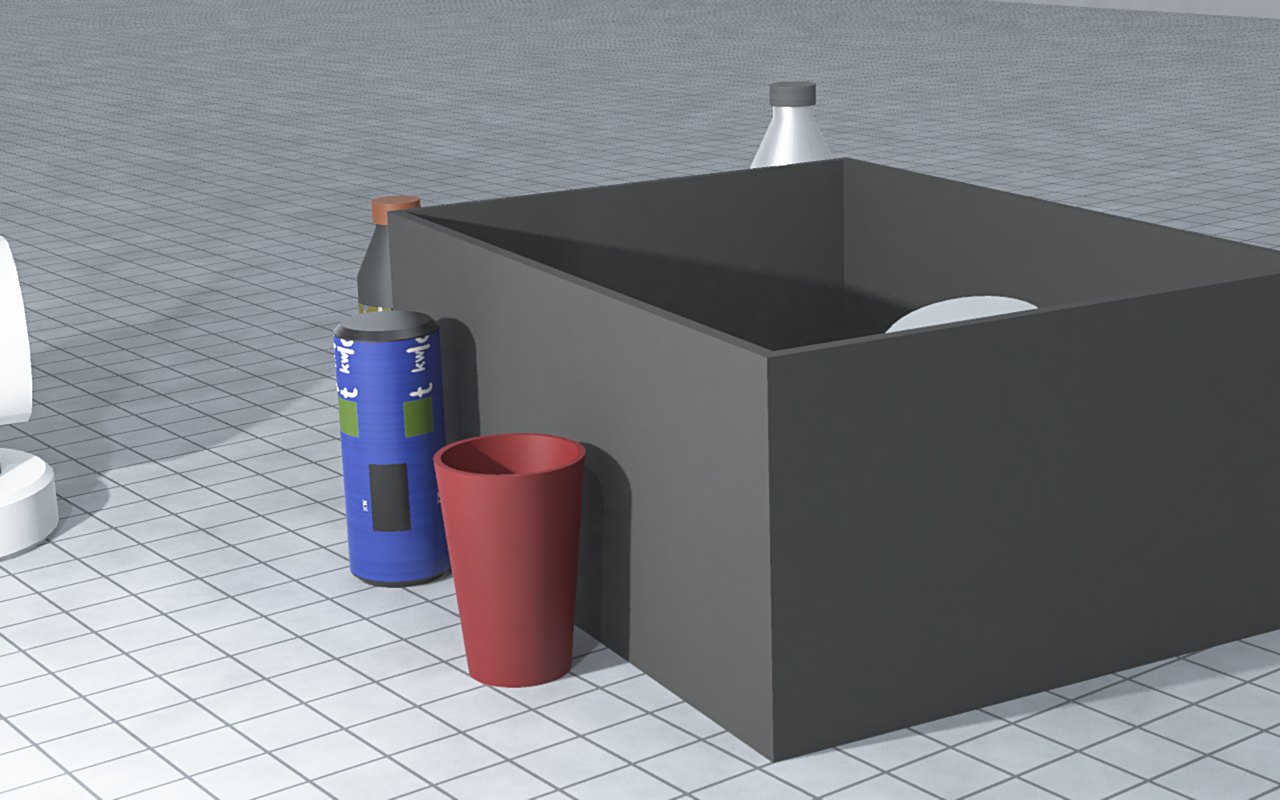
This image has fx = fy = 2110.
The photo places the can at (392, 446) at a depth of 1.05 m.
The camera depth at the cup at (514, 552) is 0.92 m.
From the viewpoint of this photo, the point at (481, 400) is 1.08 m away.
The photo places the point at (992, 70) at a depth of 3.15 m.
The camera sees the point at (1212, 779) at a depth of 0.83 m.
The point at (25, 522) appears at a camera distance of 1.14 m.
